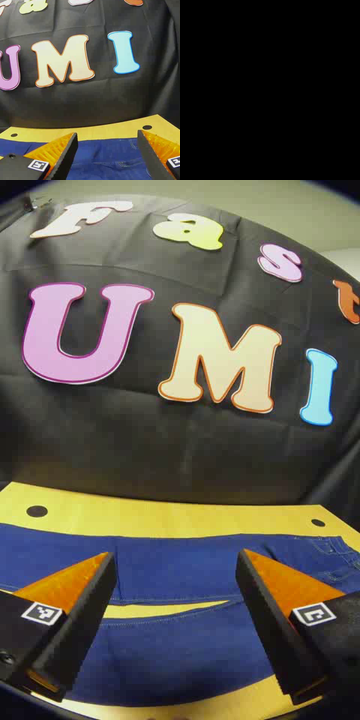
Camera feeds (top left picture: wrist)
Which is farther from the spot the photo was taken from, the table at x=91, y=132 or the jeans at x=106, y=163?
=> the table
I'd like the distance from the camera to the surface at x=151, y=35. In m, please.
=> 0.721 m
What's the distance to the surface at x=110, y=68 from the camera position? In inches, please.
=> 29.2 in
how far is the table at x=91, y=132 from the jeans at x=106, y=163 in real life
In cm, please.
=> 31.3 cm
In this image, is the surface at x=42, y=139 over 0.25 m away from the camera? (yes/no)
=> yes
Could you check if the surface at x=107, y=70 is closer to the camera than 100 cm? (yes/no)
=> yes
